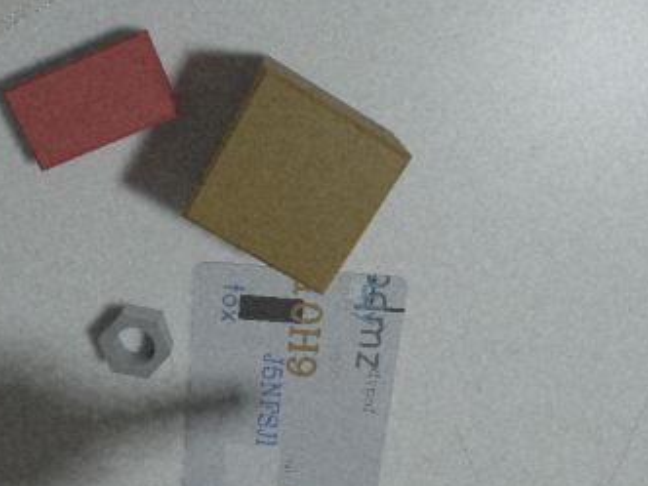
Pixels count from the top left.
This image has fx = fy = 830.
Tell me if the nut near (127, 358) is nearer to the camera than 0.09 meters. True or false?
false
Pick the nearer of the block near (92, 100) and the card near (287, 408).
I'd say the block.
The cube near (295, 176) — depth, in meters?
Around 0.169 meters.
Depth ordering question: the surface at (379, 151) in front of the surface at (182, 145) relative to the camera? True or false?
true
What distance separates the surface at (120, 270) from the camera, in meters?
The depth is 0.208 meters.
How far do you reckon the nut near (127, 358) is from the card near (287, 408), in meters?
Straight line: 0.045 meters.
